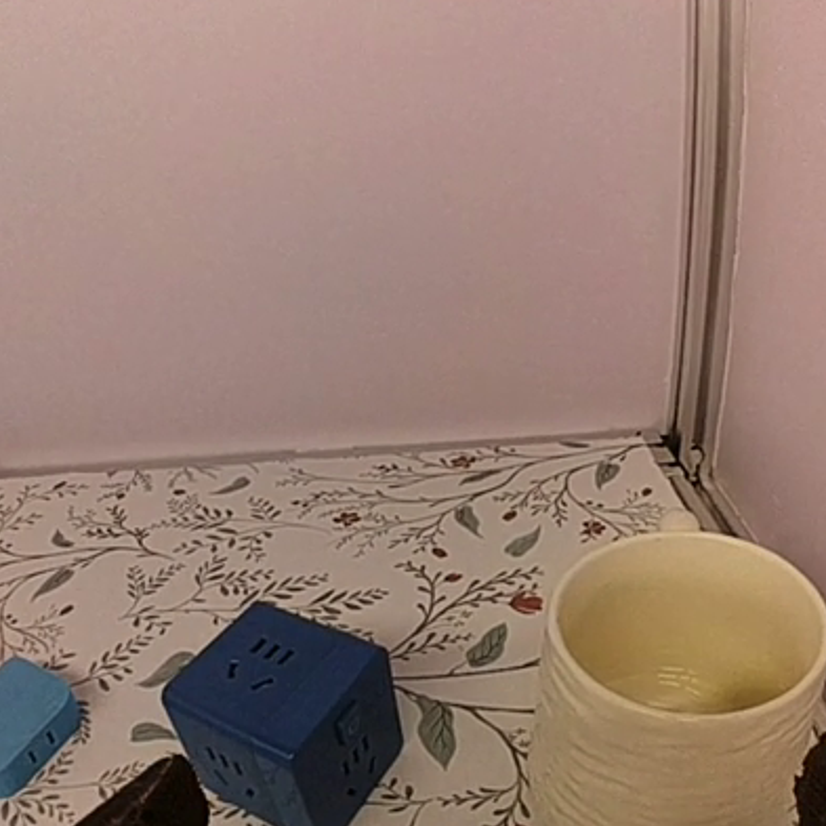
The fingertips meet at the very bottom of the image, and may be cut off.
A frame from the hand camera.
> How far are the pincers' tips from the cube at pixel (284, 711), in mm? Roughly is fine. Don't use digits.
one hundred thirty-nine millimetres
